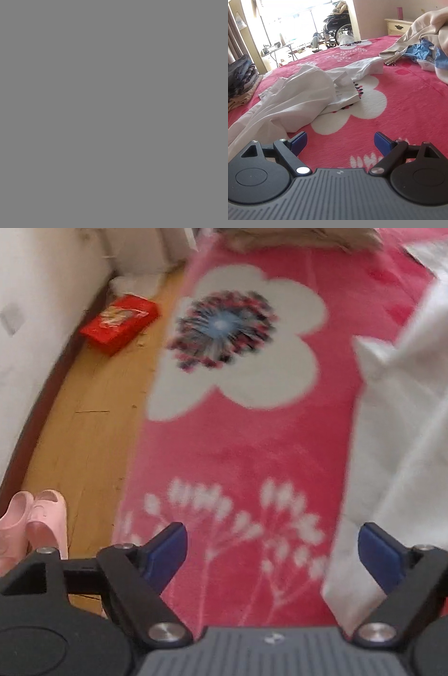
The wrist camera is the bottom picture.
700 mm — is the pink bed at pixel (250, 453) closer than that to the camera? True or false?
True
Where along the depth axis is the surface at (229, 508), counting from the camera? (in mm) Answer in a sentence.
Relative to the camera, the surface at (229, 508) sits at a depth of 275 mm.
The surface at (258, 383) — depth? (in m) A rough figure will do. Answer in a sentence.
The surface at (258, 383) sits 0.33 m from the camera.
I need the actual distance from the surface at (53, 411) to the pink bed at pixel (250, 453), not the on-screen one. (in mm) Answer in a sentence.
The Euclidean distance from the surface at (53, 411) to the pink bed at pixel (250, 453) measures 1011 mm.
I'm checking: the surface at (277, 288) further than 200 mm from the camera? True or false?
True
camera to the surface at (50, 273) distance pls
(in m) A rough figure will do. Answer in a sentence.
The distance from the camera to the surface at (50, 273) is 1.03 m.
